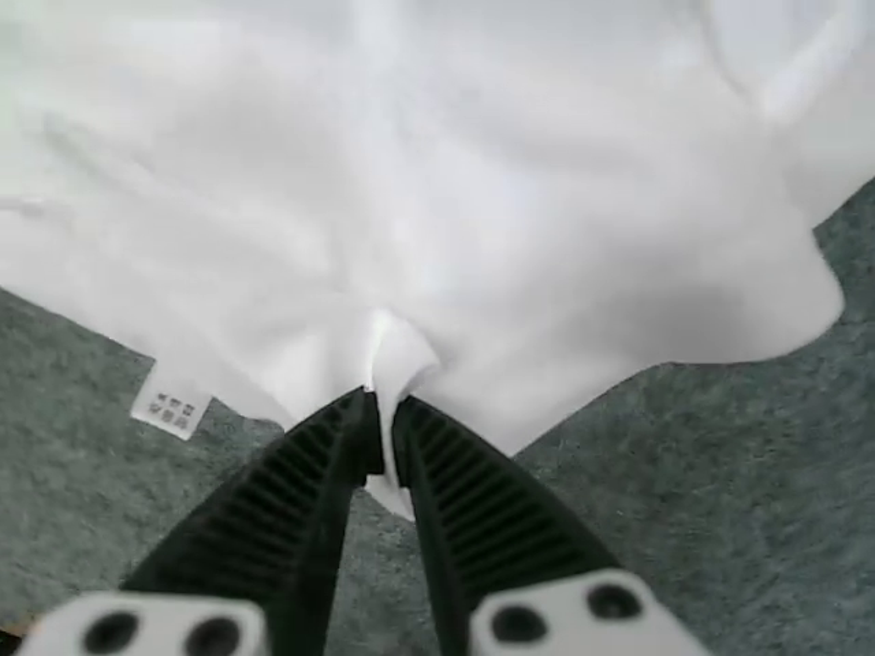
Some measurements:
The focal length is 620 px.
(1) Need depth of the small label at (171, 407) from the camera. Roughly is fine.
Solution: 19 cm
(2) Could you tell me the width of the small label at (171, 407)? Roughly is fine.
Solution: 2 cm
